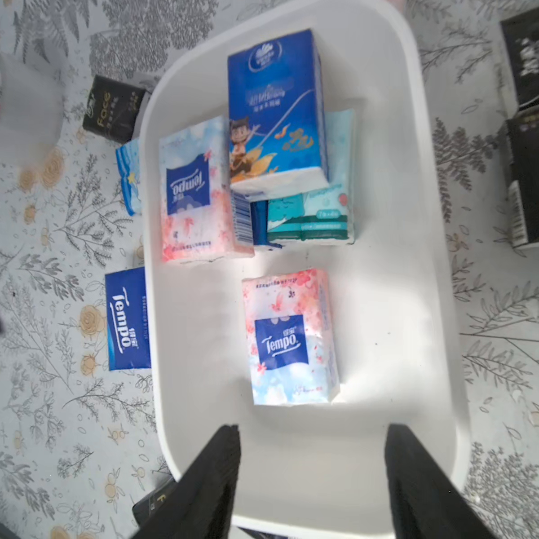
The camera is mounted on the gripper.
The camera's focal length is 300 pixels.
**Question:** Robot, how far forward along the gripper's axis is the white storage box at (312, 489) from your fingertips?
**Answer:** 4 centimeters

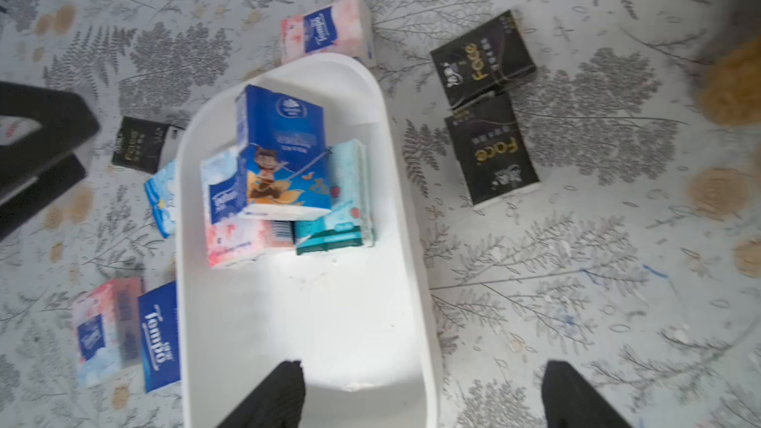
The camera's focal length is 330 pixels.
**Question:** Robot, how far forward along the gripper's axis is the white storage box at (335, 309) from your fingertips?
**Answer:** 12 centimeters

